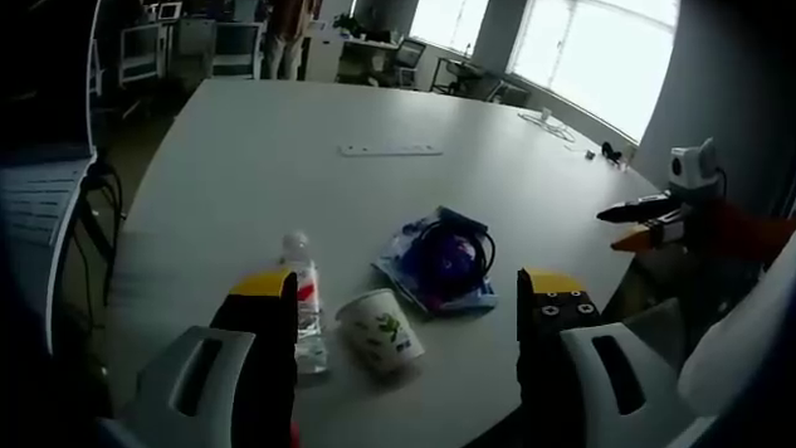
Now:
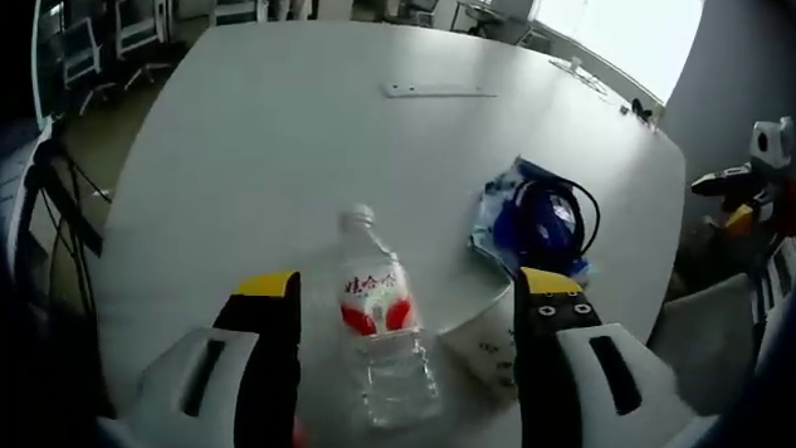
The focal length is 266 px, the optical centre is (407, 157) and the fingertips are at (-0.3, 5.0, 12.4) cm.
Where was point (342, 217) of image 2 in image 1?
[285, 237]
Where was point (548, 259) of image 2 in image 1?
[451, 284]
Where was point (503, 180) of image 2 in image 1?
[422, 223]
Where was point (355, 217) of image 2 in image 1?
[294, 238]
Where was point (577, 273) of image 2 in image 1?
[482, 297]
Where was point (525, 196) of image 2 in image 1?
[429, 235]
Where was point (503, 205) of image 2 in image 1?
[412, 242]
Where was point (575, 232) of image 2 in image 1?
[475, 264]
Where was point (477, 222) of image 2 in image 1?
[386, 252]
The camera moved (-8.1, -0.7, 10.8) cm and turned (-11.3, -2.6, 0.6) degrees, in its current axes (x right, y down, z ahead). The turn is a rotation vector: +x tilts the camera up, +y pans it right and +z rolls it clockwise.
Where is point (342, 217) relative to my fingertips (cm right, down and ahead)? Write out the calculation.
Same point in image 1: (285, 237)
Lens distortion: too large to triangulate
Depth ≈ 20.5 cm
Right of the camera ≈ -5.2 cm
Down from the camera ≈ 4.7 cm
Offset = (right, down, depth) − fingertips = (-5.2, 4.7, 20.5) − (-0.3, 5.0, 12.4) = (-4.9, -0.3, 8.1) cm
Between the fingers? no
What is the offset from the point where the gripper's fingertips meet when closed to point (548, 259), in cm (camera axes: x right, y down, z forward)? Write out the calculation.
Same point in image 1: (451, 284)
Lens distortion: too large to triangulate
Depth ≈ 23.7 cm
Right of the camera ≈ 14.9 cm
Down from the camera ≈ 10.8 cm
Offset = (right, down, depth) − fingertips = (14.9, 10.8, 23.7) − (-0.3, 5.0, 12.4) = (15.2, 5.8, 11.3) cm
Between the fingers? no
